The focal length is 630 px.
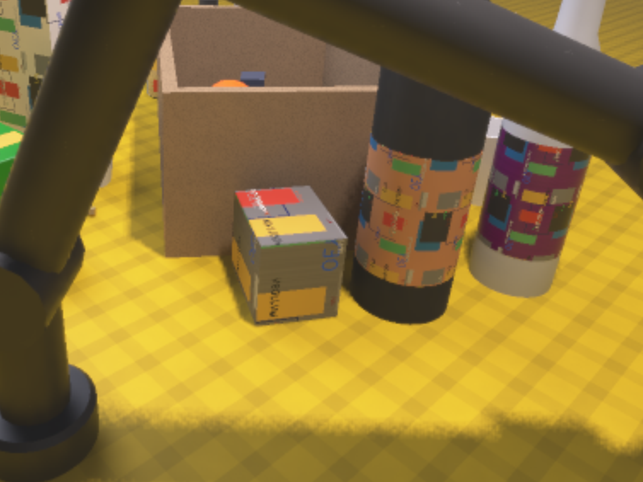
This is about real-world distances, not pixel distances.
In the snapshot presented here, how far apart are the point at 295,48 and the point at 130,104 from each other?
0.651 meters

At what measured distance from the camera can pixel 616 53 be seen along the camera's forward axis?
58.53 inches

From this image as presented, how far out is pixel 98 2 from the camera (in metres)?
0.246

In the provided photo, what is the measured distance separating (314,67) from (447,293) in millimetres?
477

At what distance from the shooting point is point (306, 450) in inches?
17.13

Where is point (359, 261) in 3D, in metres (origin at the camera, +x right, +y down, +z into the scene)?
(0.032, 0.017, 0.562)

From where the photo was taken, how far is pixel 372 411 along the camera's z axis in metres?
0.472

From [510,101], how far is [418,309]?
0.948ft

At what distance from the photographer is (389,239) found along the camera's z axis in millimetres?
524

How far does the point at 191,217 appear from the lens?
0.587m

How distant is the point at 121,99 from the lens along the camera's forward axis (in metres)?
0.275

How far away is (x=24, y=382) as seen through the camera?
0.357 meters

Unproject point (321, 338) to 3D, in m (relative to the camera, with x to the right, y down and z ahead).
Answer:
(-0.001, 0.079, 0.533)
